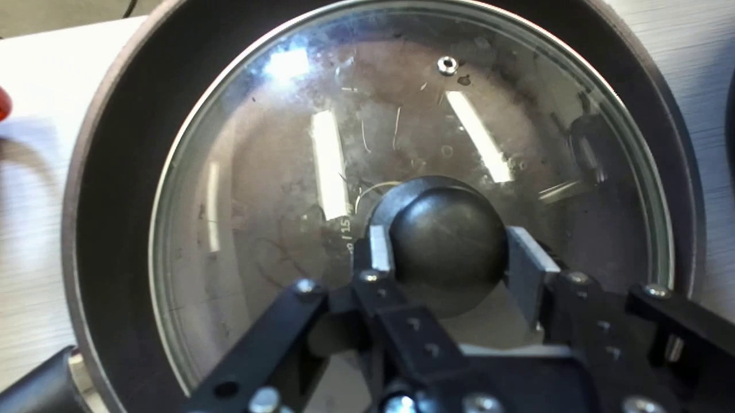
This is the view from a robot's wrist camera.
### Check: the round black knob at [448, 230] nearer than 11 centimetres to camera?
No.

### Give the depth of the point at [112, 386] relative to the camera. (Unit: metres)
0.191 metres.

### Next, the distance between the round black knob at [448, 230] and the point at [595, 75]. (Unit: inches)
5.3 inches.

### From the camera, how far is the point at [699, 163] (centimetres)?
27.4 centimetres.

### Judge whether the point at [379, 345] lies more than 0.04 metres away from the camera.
Yes.

